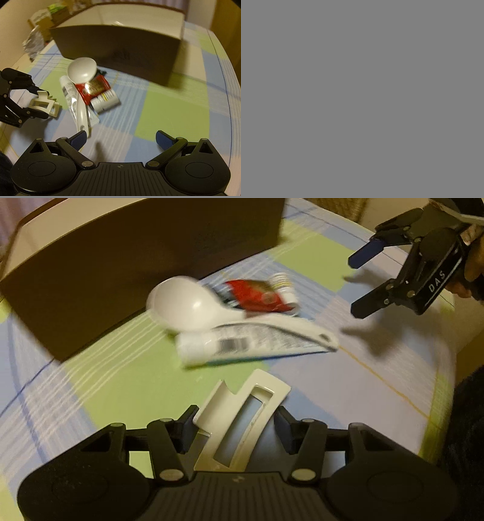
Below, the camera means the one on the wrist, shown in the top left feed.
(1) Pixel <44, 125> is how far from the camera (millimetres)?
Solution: about 208 mm
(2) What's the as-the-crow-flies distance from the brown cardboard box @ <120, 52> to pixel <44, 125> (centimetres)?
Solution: about 22.2 cm
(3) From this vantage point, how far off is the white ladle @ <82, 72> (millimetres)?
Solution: about 252 mm
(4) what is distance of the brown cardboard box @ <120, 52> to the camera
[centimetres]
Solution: about 20.3 cm
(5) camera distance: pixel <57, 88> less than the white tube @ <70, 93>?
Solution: no
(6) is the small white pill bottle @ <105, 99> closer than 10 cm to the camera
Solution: no
